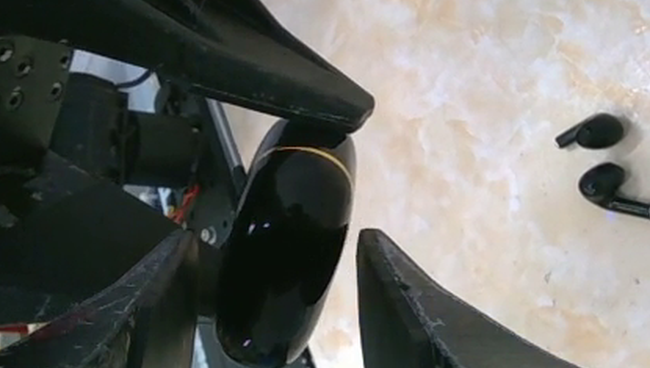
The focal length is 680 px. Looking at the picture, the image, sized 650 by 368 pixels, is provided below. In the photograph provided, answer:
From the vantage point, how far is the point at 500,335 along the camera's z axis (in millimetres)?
90

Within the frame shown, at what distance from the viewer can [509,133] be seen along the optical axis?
12.85 inches

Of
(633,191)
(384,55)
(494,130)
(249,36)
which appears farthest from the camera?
(384,55)

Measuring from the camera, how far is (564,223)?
0.986 ft

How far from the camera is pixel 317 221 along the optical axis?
4.95 inches

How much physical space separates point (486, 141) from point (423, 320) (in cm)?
25.6

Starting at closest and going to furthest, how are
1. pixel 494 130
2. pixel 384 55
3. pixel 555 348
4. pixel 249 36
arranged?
pixel 249 36, pixel 555 348, pixel 494 130, pixel 384 55

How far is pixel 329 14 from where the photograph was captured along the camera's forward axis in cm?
44.9

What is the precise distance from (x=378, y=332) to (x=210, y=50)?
5.9cm

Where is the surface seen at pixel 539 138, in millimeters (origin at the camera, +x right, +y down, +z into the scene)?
(97, -21, 312)

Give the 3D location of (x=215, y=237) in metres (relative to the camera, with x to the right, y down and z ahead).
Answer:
(-0.088, 0.042, 0.537)

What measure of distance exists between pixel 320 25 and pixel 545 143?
0.201 m

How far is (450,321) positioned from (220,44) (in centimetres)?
6.8

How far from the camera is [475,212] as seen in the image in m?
0.340

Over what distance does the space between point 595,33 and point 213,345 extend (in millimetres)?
365

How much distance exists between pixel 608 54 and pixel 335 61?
191 millimetres

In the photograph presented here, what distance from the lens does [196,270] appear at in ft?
0.442

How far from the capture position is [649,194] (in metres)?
0.271

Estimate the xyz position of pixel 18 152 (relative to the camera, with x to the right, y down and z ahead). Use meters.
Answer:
(-0.082, -0.008, 0.176)

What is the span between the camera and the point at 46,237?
0.520ft

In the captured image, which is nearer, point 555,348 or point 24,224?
point 24,224

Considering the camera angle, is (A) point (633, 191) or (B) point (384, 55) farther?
(B) point (384, 55)

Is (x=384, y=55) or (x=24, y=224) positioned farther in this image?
(x=384, y=55)
